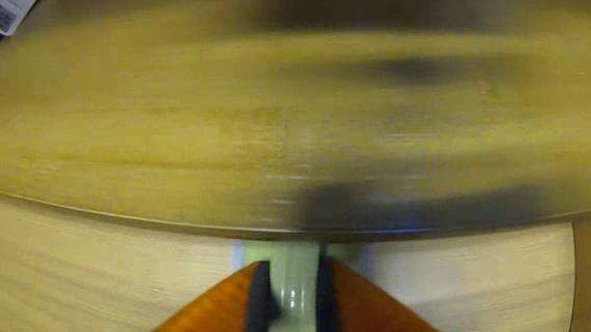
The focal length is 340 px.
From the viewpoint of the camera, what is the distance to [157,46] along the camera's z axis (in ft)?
0.344

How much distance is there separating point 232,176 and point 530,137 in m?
0.082

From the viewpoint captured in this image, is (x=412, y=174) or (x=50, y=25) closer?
(x=412, y=174)

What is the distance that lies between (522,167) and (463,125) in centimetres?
2.1

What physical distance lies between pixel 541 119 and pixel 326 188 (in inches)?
2.66

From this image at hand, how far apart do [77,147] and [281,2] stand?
0.295 ft

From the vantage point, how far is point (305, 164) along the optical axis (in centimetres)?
8.2

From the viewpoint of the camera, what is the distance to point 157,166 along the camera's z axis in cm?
8.6

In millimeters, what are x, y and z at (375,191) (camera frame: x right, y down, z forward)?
(19, 7, 78)

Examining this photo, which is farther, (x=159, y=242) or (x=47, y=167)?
(x=159, y=242)

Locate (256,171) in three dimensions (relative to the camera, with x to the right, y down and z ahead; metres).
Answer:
(-0.010, 0.002, 0.083)

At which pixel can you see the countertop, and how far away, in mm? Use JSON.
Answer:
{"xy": [293, 99], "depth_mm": 90}

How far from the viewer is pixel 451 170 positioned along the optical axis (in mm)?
78

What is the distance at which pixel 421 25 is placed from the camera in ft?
0.316

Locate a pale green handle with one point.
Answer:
(293, 306)

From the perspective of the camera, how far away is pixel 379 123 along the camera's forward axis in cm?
8.4

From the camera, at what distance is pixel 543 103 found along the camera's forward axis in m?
0.081

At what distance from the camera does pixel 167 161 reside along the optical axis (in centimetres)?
8.6

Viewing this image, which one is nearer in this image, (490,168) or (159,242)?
(490,168)
